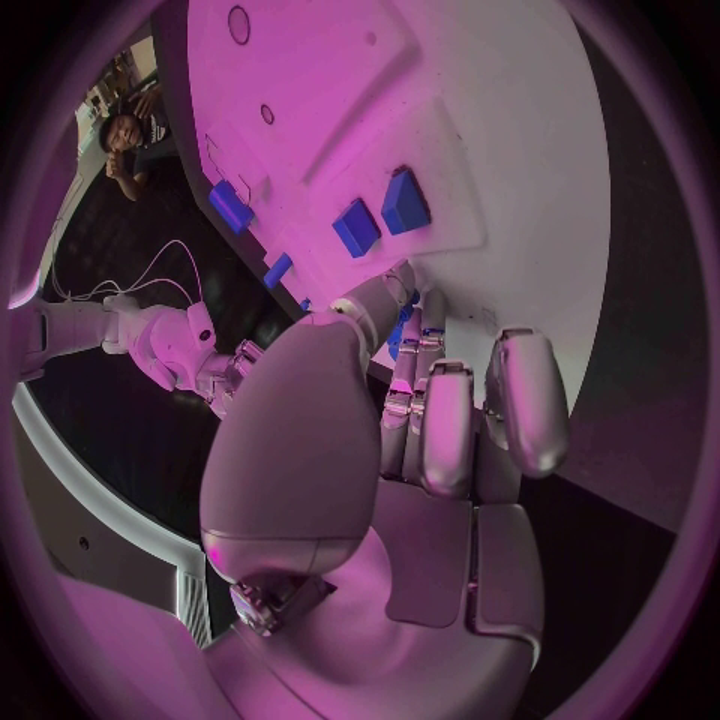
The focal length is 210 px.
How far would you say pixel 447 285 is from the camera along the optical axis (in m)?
0.11

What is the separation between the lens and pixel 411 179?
7.2 cm

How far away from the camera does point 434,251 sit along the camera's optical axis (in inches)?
3.74

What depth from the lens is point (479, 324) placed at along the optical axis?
0.12 meters

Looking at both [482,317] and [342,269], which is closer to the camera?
[482,317]

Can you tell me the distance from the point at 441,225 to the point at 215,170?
0.30 meters

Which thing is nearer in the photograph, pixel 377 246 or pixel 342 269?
pixel 377 246

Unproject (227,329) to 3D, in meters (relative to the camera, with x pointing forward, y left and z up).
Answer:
(1.014, 0.777, 0.147)

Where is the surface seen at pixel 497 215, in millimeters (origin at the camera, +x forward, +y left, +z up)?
(64, -55, 48)

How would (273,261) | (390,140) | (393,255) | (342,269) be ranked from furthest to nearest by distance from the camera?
(273,261)
(342,269)
(393,255)
(390,140)

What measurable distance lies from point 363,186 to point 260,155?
0.11m

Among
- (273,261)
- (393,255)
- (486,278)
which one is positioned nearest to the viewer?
(486,278)

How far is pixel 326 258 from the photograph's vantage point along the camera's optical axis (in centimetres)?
18.8

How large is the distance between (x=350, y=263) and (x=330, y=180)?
0.207 ft

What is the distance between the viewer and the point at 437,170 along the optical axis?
63 millimetres

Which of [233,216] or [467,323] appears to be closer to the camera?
[467,323]

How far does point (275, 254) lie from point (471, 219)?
24.8 cm

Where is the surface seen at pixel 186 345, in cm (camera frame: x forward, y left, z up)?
(23.1, 25.7, 1.8)

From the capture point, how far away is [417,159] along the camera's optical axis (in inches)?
2.53

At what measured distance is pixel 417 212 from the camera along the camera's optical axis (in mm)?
75

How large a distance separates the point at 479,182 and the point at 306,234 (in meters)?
0.16

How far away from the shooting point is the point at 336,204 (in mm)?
114
